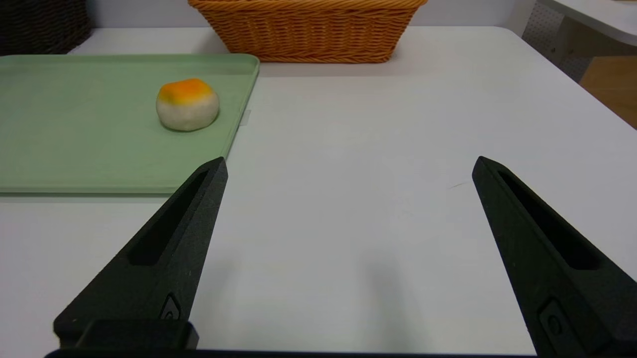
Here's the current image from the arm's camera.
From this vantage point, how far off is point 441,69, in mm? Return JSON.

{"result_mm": 442}

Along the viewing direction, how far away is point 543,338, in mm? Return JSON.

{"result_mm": 76}

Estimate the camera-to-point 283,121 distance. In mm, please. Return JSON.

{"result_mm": 346}

